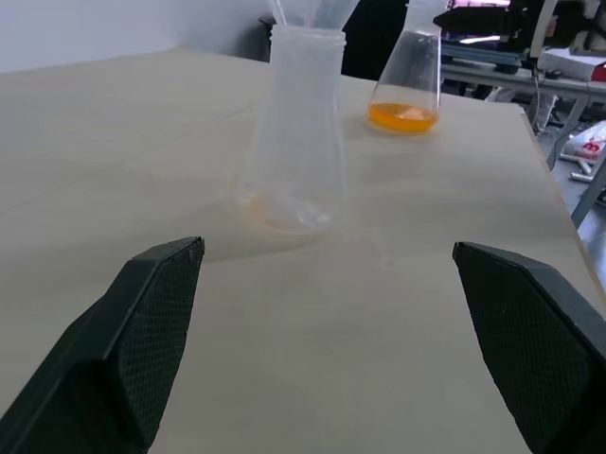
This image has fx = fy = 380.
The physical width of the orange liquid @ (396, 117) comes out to 3cm.
